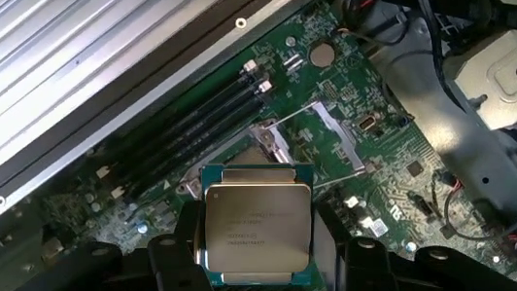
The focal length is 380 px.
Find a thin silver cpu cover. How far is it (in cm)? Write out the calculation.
Location: (258, 222)
Opposite edges: (258, 184), (258, 272)
Size in pixels = 272 − 184 = 88 px
Real size ≈ 3.1 cm
Distance from the camera = focal length × real size ÷ size in pixels = 380 × 3.1 ÷ 88 = 13.4 cm
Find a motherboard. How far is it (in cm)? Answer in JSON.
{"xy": [299, 97], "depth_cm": 31.8}
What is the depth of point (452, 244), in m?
0.314
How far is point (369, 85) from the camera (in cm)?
31.5
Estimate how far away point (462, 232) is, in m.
0.314
